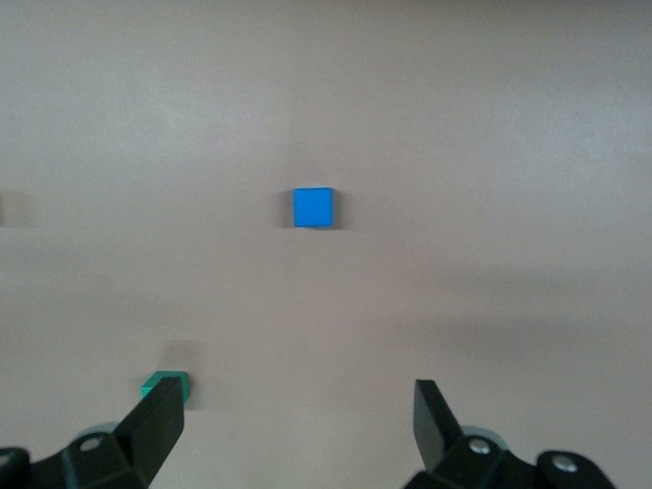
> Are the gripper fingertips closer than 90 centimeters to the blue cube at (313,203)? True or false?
true
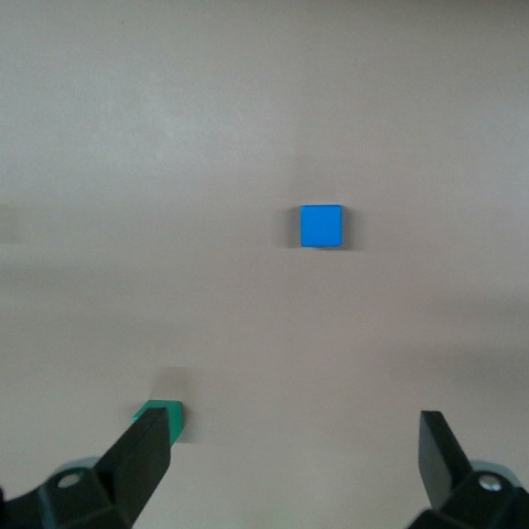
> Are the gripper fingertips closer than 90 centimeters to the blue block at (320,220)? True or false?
true
